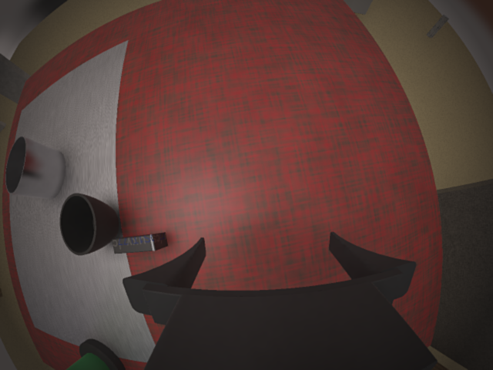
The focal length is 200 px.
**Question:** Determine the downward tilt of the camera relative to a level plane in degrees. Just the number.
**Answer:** 82

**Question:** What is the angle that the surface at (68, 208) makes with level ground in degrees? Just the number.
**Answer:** 86

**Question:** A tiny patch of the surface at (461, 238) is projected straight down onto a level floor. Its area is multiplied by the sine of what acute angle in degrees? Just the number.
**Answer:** 0

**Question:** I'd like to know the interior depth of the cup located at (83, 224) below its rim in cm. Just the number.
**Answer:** 5.2

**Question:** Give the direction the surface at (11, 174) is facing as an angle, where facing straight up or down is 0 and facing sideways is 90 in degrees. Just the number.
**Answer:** 90

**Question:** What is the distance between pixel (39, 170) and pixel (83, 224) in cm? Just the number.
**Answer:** 10.8

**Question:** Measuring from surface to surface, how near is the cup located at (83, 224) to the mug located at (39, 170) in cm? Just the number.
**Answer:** 8.4

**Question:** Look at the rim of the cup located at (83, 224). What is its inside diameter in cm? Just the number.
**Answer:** 6.3

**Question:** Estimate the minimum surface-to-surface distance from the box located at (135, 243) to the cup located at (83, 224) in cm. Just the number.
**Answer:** 0.8

